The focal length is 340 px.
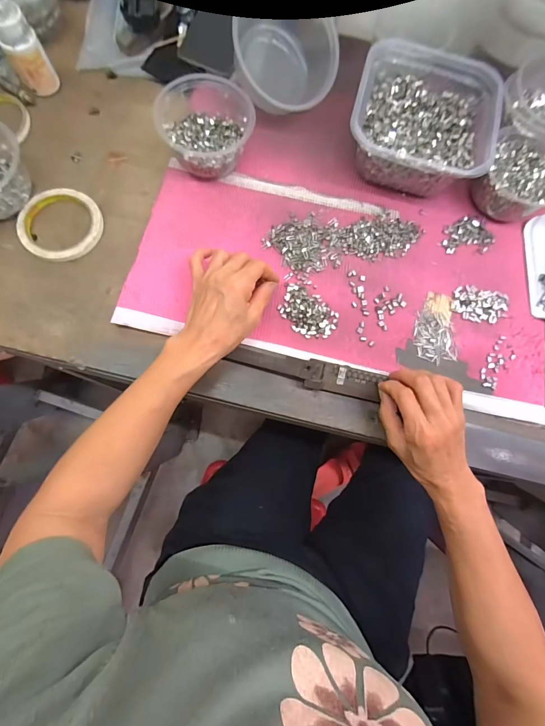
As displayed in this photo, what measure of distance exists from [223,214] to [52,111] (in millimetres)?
283

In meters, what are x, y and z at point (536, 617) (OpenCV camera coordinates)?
(0.253, 0.244, 0.324)

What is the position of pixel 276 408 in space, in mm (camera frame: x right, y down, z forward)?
(5, 54, 401)

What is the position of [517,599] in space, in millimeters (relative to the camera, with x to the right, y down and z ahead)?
(236, 227, 325)

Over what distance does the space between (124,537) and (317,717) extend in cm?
75.7

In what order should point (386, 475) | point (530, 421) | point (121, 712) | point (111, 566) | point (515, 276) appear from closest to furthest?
point (121, 712), point (530, 421), point (515, 276), point (386, 475), point (111, 566)

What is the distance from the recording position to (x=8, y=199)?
41.8 centimetres

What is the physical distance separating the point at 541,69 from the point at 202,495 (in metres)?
0.801

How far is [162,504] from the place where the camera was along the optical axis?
1.008 metres

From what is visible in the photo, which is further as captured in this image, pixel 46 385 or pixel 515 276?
pixel 46 385

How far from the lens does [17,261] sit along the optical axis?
412mm

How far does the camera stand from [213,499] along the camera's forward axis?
1.817 ft

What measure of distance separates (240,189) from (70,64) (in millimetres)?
314

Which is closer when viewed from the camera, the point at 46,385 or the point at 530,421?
the point at 530,421

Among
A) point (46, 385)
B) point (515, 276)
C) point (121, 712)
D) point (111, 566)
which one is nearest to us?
point (121, 712)

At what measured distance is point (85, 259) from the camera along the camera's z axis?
0.424 meters

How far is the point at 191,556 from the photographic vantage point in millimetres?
444

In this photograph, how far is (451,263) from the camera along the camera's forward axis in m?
0.447

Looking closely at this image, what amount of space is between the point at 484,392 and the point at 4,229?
0.619 m

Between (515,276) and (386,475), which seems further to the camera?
(386,475)

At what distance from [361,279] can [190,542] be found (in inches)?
17.77

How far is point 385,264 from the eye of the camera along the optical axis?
438 millimetres

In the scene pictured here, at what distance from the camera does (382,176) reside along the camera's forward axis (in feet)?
1.442
